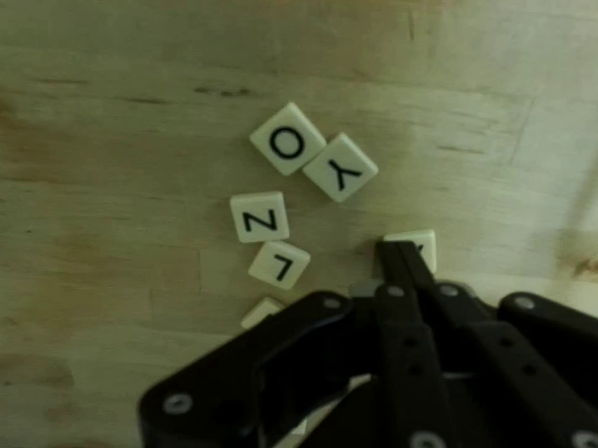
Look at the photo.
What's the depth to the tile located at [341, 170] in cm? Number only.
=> 15.4
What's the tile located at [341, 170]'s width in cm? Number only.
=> 1.9
